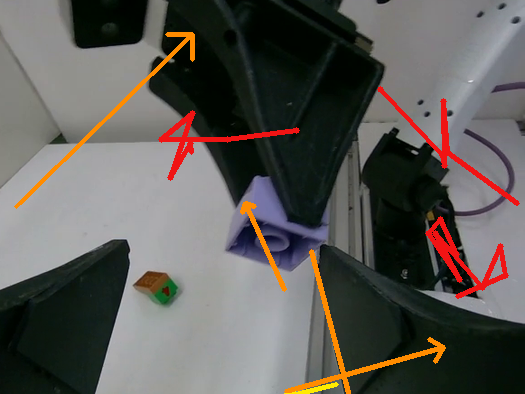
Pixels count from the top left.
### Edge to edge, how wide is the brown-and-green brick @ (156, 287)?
About 0.035 m

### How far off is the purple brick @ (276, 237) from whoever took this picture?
About 0.141 m

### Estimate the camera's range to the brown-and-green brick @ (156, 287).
About 0.466 m

